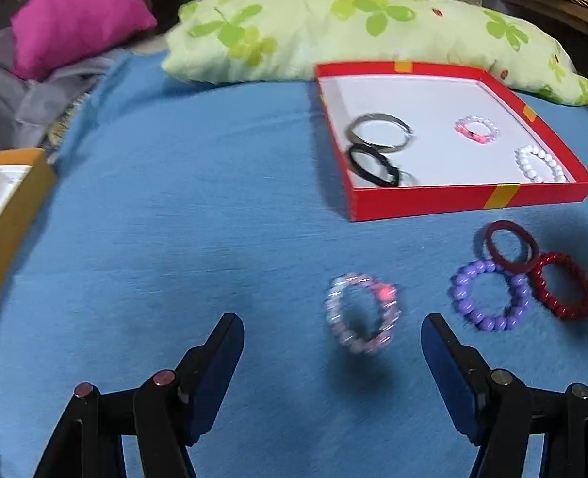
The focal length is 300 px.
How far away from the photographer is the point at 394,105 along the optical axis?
31.4cm

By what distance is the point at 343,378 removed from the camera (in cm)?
15.2

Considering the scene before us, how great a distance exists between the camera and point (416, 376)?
0.479ft

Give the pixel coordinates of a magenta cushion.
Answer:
[83,4]

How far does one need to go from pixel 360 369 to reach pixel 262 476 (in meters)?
0.085

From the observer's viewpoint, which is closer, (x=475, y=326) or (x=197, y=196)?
(x=475, y=326)

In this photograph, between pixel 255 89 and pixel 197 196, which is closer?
pixel 197 196

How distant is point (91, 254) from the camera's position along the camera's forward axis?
0.229 meters

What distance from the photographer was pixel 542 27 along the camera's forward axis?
0.596 meters

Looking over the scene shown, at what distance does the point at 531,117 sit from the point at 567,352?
0.295 m

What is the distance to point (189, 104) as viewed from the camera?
0.387m

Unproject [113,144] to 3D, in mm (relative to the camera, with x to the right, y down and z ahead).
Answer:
(-258, -130, 351)

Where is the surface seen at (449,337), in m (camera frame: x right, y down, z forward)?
(0.052, 0.034, 0.088)

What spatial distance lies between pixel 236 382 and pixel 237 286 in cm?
6.3

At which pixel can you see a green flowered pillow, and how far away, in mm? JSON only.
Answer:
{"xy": [355, 27], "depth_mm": 332}

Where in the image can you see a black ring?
(369, 172)

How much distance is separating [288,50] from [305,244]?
0.970ft

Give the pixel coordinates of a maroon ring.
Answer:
[509,224]

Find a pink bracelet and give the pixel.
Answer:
(476, 127)

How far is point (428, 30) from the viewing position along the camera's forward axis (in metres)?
0.317

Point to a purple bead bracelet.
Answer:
[456,295]

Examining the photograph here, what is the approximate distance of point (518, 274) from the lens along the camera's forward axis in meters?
0.162

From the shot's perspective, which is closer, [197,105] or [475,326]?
[475,326]
